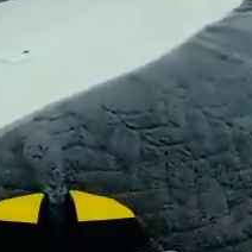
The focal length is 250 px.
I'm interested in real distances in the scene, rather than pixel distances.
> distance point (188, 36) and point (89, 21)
19 centimetres
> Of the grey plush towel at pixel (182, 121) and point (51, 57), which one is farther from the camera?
point (51, 57)
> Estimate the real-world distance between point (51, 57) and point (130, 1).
35 centimetres
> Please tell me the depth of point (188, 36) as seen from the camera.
33 centimetres
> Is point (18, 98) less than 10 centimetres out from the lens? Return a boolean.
false
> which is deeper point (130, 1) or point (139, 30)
point (130, 1)
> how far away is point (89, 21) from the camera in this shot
42 centimetres
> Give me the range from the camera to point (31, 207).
10 centimetres
